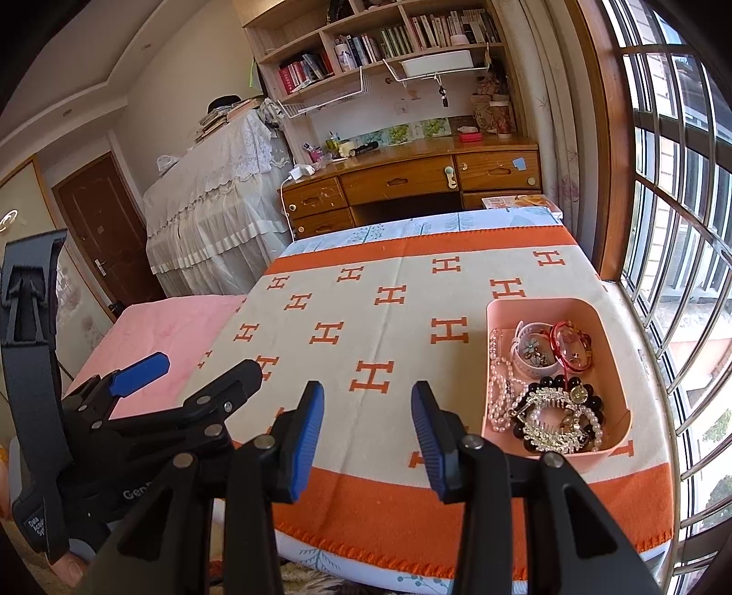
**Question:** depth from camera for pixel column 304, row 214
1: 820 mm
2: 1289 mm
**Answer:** 2: 1289 mm

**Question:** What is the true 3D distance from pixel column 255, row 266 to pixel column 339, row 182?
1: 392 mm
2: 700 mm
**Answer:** 2: 700 mm

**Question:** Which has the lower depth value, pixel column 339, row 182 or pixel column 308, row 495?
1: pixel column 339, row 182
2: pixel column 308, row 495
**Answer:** 2: pixel column 308, row 495

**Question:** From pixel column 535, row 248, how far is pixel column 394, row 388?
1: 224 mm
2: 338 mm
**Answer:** 2: 338 mm

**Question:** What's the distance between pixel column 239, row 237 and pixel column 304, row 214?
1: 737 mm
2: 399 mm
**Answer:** 2: 399 mm

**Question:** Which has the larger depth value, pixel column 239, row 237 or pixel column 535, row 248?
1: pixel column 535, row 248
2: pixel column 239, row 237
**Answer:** 2: pixel column 239, row 237

